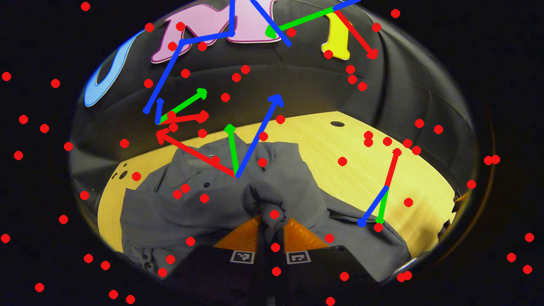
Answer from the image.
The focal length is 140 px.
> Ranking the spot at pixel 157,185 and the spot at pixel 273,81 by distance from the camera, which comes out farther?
Looking at the spot at pixel 157,185 and the spot at pixel 273,81, the one further back is the spot at pixel 273,81.
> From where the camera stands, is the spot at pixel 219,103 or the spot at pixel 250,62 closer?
Looking at the spot at pixel 219,103 and the spot at pixel 250,62, the camera sits closer to the spot at pixel 250,62.
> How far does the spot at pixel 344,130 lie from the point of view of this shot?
In this image, the depth of the spot at pixel 344,130 is roughly 38.9 centimeters.
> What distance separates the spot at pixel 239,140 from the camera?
From the viewpoint of this photo, the spot at pixel 239,140 is 36.1 centimeters away.
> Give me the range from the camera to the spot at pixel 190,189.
Seen from the camera, the spot at pixel 190,189 lies at a depth of 23.6 centimeters.
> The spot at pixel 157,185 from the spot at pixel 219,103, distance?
Measured in 3D, the distance from the spot at pixel 157,185 to the spot at pixel 219,103 is 31.2 centimeters.
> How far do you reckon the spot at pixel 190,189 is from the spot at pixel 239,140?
Measured in 3D, the distance from the spot at pixel 190,189 to the spot at pixel 239,140 is 19.3 centimeters.
